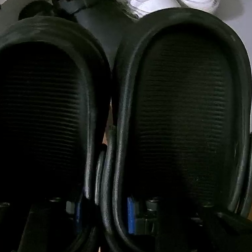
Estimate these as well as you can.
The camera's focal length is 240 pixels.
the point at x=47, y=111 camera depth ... 12.8 cm.
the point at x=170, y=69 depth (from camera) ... 12.9 cm.
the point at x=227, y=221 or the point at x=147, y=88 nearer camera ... The point at x=227, y=221.
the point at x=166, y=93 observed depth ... 13.1 cm.
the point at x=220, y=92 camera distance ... 13.1 cm.
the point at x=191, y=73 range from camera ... 13.0 cm.
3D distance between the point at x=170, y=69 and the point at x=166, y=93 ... 1.3 cm.
